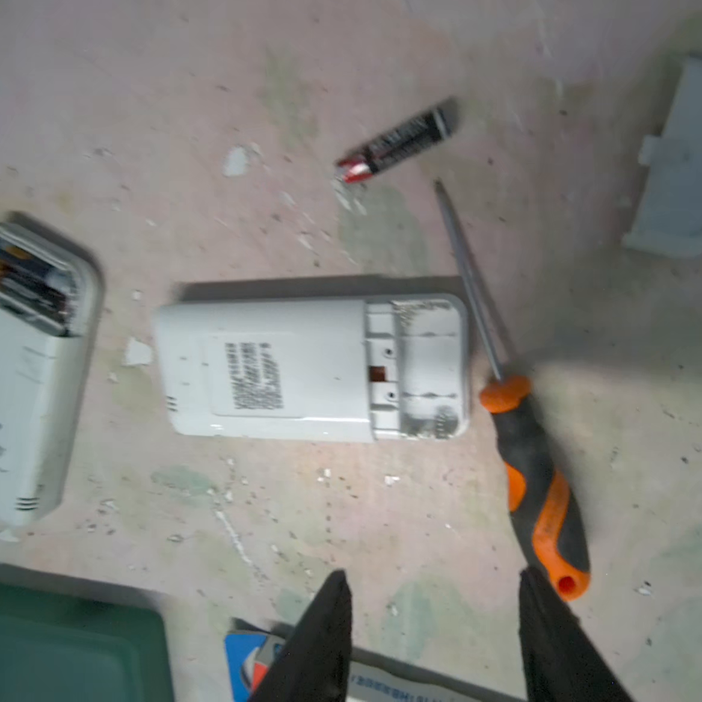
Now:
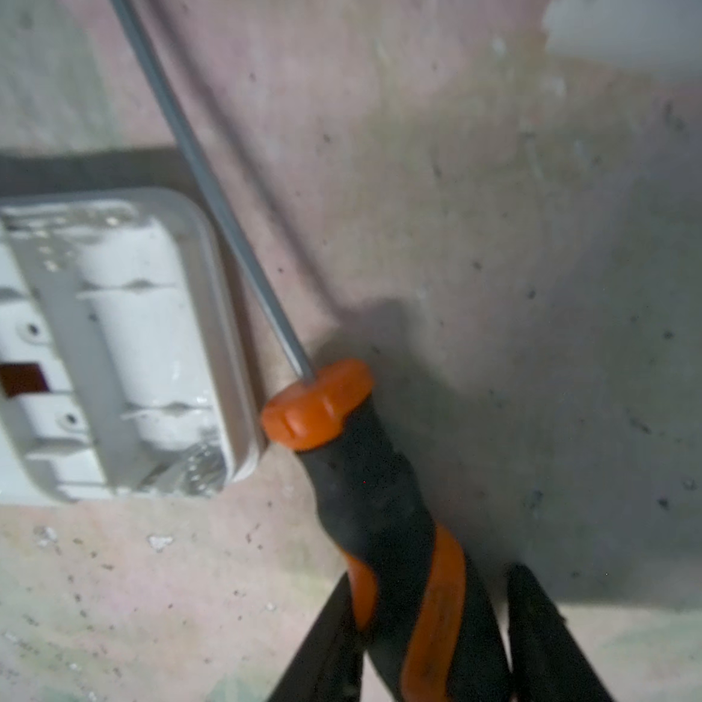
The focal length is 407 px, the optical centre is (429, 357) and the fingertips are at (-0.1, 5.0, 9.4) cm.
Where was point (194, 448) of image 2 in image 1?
[436, 417]
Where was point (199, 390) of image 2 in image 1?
[448, 386]
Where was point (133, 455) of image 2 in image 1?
[404, 419]
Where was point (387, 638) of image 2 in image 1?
[527, 513]
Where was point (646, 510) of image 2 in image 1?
[675, 464]
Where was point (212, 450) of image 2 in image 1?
[447, 418]
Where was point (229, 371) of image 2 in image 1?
[464, 377]
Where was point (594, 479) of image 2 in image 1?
[645, 444]
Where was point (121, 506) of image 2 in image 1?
[375, 456]
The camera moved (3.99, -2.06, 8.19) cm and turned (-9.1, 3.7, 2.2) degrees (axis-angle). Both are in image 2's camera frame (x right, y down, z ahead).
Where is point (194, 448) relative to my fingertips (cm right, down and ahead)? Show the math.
In image 1: (436, 417)
Lens distortion: small
Corrected for the turn = (436, 417) rotated by (9.1, -3.7, -2.2) degrees = (411, 352)
Disparity in x = 411 − 194 = 217 px
Pixels from centre = 411 − 429 = -18 px
Depth = (focal length × move right − pixels from centre × move ahead) / disparity = (407 × 3.99 − (-18) × 8.19) / 217 = (1623.93 − (-147.42)) / 217 = 1771.35 / 217 = 8.2 cm
Right of the camera = (x − centre x) × depth / focal length = (194 − 429) × 8.2 / 407 = -4.7 cm
Down from the camera = (y − centre y) × depth / focal length = (448 − 357) × 8.2 / 407 = 1.8 cm
From the fingertips = (right, down, depth) − fingertips = (-4.7, 1.8, 8.2) − (-0.1, 5.0, 9.4) = (-4.6, -3.2, -1.2) cm
If I closed now, would that point be between the fingertips? no
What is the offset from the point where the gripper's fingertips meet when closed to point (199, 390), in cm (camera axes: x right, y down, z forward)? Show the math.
In image 1: (448, 386)
Lens distortion: small
Corrected for the turn = (448, 386) rotated by (9.1, -3.7, -2.2) degrees = (422, 321)
Disparity in x = 422 − 199 = 223 px
Pixels from centre = 422 − 429 = -7 px
Depth = (focal length × move right − pixels from centre × move ahead) / disparity = (407 × 3.99 − (-7) × 8.19) / 223 = (1623.93 − (-57.33)) / 223 = 1681.26 / 223 = 7.5 cm
Right of the camera = (x − centre x) × depth / focal length = (199 − 429) × 7.5 / 407 = -4.2 cm
Down from the camera = (y − centre y) × depth / focal length = (390 − 357) × 7.5 / 407 = 0.6 cm
From the fingertips = (right, down, depth) − fingertips = (-4.2, 0.6, 7.5) − (-0.1, 5.0, 9.4) = (-4.1, -4.4, -1.9) cm
If I closed now, would that point be between the fingertips? no
